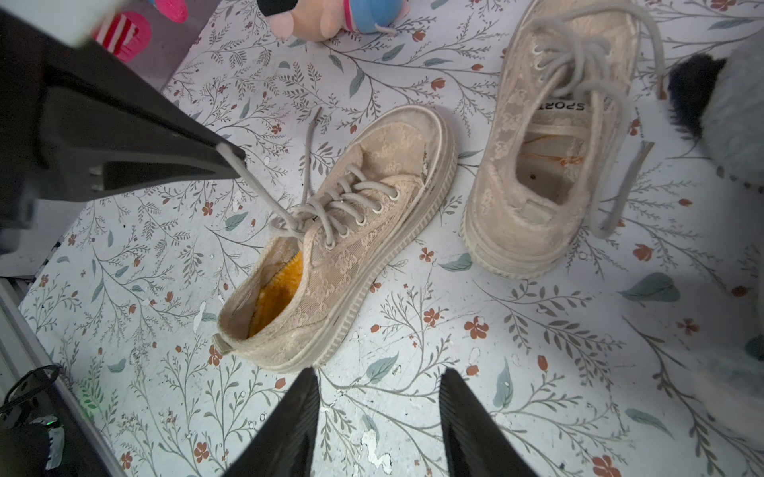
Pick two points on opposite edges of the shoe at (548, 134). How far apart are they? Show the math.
True size: about 12.6 cm
Edges: (494, 120), (644, 159)
Apparent size = sqrt((644 - 494)^2 + (159 - 120)^2) = 155 px
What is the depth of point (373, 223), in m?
0.204
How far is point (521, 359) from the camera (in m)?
0.199
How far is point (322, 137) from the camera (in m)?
0.316
